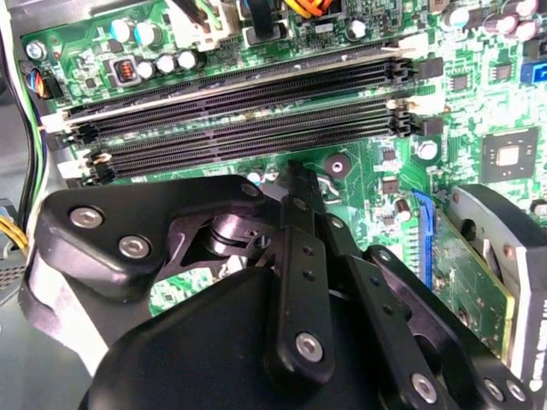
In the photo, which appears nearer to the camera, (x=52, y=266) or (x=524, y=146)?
(x=52, y=266)

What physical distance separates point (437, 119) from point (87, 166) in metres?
0.146

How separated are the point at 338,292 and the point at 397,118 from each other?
0.246 feet

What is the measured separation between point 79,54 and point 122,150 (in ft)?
0.143

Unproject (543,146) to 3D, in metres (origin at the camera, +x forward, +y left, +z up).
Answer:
(0.141, -0.114, 0.024)

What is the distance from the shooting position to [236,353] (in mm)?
62

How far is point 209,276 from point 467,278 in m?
0.126

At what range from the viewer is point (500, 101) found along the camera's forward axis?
0.134 meters

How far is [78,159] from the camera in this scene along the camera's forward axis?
150 mm

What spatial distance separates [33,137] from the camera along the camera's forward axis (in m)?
0.158

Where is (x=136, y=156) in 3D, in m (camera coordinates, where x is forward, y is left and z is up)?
(0.157, 0.063, 0.022)

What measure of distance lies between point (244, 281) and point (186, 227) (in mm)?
26

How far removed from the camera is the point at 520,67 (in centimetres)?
12.8

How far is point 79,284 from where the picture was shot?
69mm

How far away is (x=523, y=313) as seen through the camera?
0.093 m

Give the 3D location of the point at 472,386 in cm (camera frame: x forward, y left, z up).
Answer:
(7.8, -4.7, -4.3)

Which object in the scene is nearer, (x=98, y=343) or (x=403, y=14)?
(x=98, y=343)

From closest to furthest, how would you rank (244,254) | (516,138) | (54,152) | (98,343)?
1. (98,343)
2. (244,254)
3. (516,138)
4. (54,152)

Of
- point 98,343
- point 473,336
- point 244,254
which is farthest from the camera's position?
point 244,254

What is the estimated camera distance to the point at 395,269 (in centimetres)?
11.5

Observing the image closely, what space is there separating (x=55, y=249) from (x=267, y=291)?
4.6cm

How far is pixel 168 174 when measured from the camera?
0.166 meters

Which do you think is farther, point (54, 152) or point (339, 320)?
point (54, 152)
